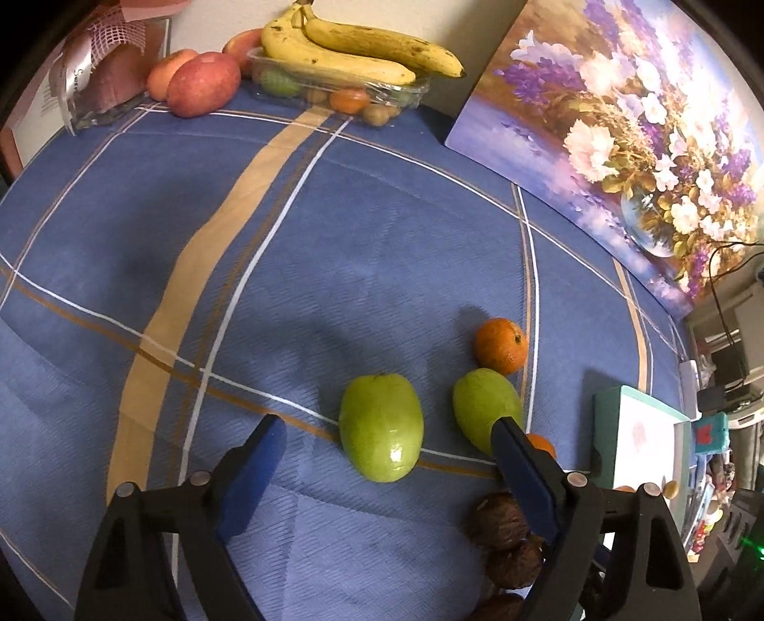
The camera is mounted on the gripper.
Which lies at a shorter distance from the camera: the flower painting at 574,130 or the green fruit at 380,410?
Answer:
green fruit
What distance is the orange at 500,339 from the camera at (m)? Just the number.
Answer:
0.164
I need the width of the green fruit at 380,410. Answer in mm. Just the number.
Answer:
36
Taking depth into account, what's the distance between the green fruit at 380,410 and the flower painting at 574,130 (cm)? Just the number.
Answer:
33.8
